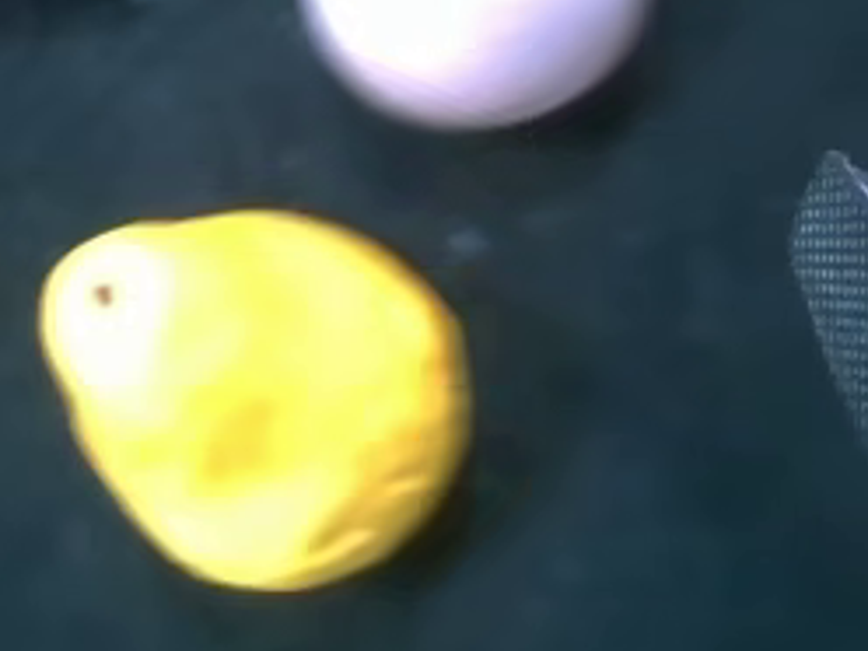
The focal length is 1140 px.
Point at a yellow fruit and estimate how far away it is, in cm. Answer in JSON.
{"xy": [253, 404], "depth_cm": 17.6}
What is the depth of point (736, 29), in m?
0.245
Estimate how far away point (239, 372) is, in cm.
17.3
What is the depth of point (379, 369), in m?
0.189
